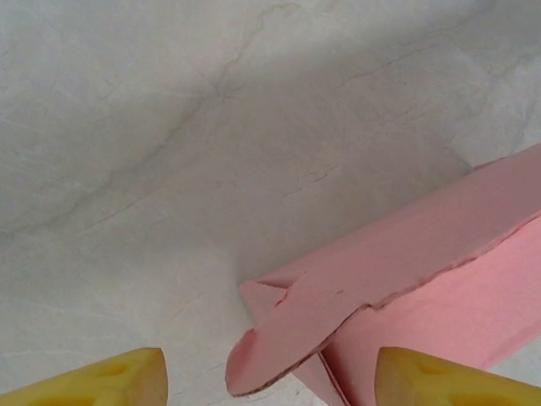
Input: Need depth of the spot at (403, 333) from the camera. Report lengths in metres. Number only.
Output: 0.113
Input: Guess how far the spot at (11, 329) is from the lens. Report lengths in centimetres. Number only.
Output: 18.7
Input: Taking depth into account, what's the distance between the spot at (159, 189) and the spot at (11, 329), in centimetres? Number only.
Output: 9.2
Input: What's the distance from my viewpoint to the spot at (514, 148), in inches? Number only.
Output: 10.2
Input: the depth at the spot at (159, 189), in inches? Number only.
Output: 8.4
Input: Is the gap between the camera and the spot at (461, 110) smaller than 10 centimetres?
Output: no
